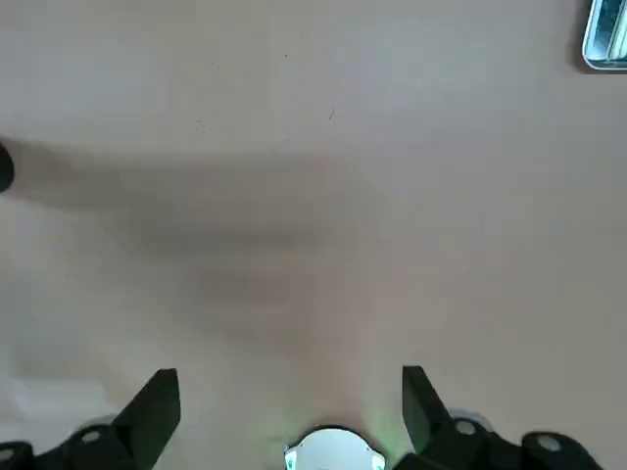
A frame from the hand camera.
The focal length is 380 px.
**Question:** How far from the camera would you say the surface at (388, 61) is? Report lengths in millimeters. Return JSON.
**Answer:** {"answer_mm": 501}

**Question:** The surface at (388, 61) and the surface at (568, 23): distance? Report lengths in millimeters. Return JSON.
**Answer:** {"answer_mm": 224}

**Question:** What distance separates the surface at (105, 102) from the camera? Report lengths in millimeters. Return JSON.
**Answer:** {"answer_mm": 546}

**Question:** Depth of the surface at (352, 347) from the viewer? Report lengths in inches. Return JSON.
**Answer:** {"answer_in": 25.2}

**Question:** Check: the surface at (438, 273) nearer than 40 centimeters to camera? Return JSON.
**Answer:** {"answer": false}

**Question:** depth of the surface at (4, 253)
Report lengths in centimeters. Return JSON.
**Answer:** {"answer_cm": 63.7}

